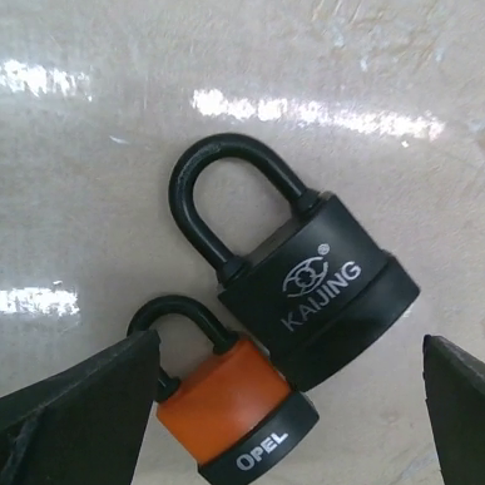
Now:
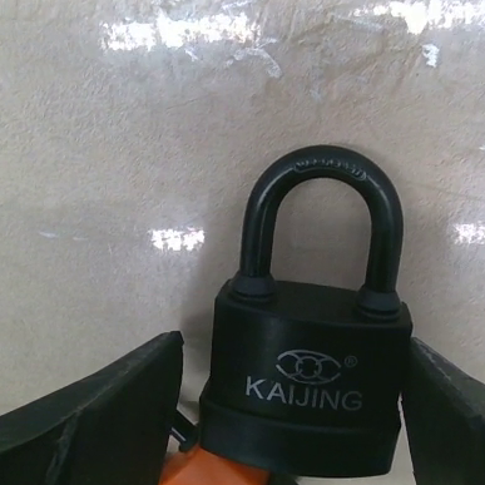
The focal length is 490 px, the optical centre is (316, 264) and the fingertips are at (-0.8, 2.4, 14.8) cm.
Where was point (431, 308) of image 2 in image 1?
[418, 238]
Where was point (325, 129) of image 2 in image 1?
[366, 90]
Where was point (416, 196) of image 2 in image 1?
[418, 150]
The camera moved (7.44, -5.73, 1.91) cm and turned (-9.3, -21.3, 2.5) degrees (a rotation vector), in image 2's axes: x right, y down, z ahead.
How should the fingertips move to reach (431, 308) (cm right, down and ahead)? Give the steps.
In image 1: (418, 238)
Lens distortion: small
With the camera's turn undone = (418, 238) rotated by (9.3, 21.3, -2.5) degrees = (638, 134)
Shift in x = 638 - 431 = 207 px
Pixels from centre = 638 - 316 = 322 px
Depth = (focal length × move right - pixels from centre × move ahead) / shift = (490 × 7.44 - 322 × 1.91) / 207 = (3645.6 - 615.02) / 207 = 3030.58 / 207 = 14.6 cm
Right of the camera = (x - centre x) × depth / focal length = (431 - 316) × 14.6 / 490 = 3.4 cm
Down from the camera = (y - centre y) × depth / focal length = (308 - 264) × 14.6 / 490 = 1.3 cm
Offset = (right, down, depth) - fingertips = (3.4, 1.3, 14.6) - (-0.8, 2.4, 14.8) = (4.2, -1.1, -0.2) cm
Would the fingertips close on that exact spot? maybe
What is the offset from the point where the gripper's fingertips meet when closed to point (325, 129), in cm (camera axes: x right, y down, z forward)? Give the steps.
In image 1: (366, 90)
Lens distortion: small
With the camera's turn undone = (366, 90) rotated by (9.3, 21.3, -2.5) degrees = (569, -42)
Shift in x = 569 - 325 = 244 px
Pixels from centre = 569 - 316 = 253 px
Depth = (focal length × move right - pixels from centre × move ahead) / shift = (490 × 7.44 - 253 × 1.91) / 244 = (3645.6 - 483.23) / 244 = 3162.37 / 244 = 13.0 cm
Right of the camera = (x - centre x) × depth / focal length = (325 - 316) × 13.0 / 490 = 0.2 cm
Down from the camera = (y - centre y) × depth / focal length = (129 - 264) × 13.0 / 490 = -3.6 cm
Offset = (right, down, depth) - fingertips = (0.2, -3.6, 13.0) - (-0.8, 2.4, 14.8) = (1.0, -6.0, -1.8) cm
Would the fingertips close on that exact spot? no
